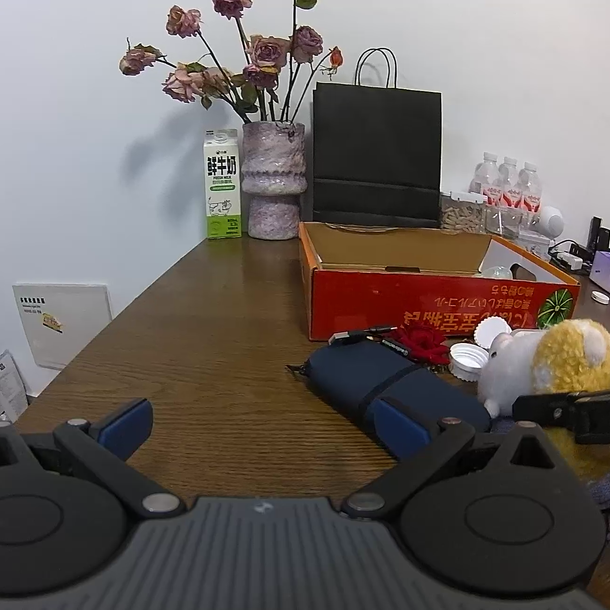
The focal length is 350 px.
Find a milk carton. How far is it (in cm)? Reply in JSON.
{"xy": [221, 145], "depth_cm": 65.3}
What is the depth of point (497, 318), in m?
0.289
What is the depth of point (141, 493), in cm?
6.1
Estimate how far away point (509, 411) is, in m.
0.187
